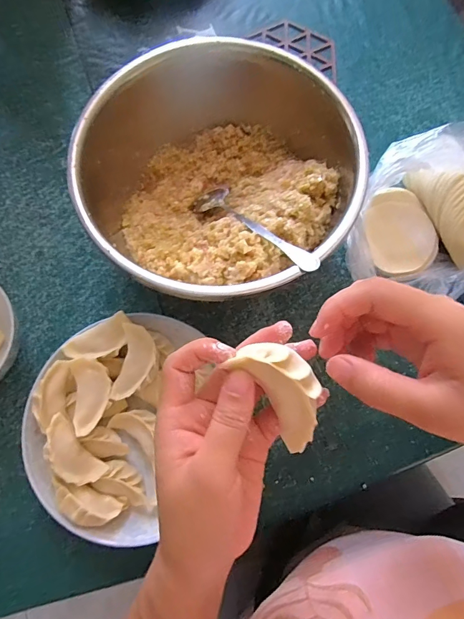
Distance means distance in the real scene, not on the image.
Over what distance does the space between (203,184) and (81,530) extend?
0.35m

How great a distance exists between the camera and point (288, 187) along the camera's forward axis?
0.37m

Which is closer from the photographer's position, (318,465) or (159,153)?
(318,465)

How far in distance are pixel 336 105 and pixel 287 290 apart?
7.13 inches

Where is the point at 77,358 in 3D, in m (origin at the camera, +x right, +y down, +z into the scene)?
(-0.140, 0.044, 0.350)

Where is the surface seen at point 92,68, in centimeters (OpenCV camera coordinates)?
(-17.8, -30.8, 49.4)

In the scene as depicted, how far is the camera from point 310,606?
238mm

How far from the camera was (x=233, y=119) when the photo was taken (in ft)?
1.48

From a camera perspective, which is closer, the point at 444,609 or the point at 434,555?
the point at 444,609

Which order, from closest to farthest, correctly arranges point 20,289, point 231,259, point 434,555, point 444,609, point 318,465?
point 444,609 → point 434,555 → point 231,259 → point 318,465 → point 20,289

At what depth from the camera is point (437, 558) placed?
240mm

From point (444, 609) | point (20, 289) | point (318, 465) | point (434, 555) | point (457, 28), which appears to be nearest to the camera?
point (444, 609)

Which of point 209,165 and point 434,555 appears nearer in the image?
point 434,555

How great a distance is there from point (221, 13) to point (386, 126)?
0.27 metres

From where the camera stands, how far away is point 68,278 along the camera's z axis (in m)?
0.42

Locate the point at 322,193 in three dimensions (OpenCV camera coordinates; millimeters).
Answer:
(86, -110, 367)

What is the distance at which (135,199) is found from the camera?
16.46 inches

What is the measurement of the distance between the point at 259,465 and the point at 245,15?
22.35 inches

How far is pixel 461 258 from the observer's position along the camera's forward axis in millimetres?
394

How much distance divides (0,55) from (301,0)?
0.41m

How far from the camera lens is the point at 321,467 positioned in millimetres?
370

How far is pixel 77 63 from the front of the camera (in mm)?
496

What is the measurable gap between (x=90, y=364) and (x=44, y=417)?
5.9cm
